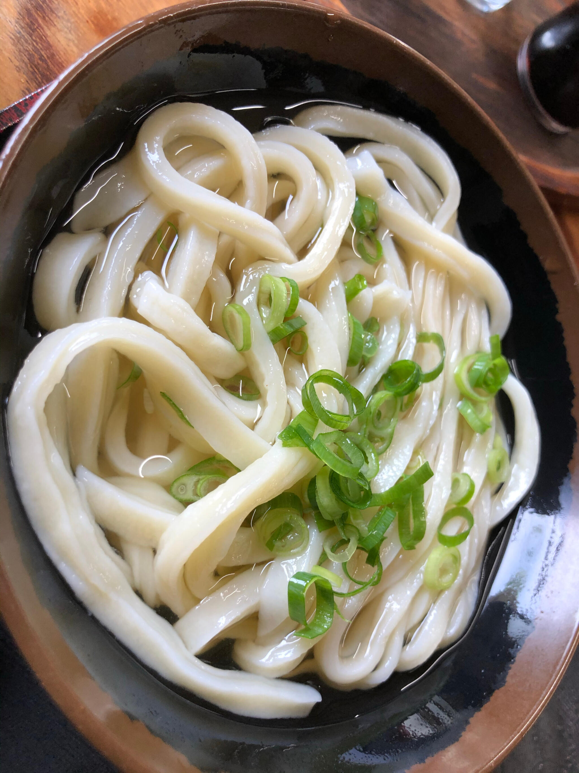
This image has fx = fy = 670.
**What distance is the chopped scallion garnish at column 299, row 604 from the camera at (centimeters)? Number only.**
14.6

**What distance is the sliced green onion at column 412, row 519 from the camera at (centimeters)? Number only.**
16.5

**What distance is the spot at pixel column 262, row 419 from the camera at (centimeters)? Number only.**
15.6

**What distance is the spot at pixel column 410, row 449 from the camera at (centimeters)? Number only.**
17.1

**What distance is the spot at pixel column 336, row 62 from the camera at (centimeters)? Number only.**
17.3

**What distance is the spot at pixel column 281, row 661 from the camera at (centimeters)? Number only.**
15.2

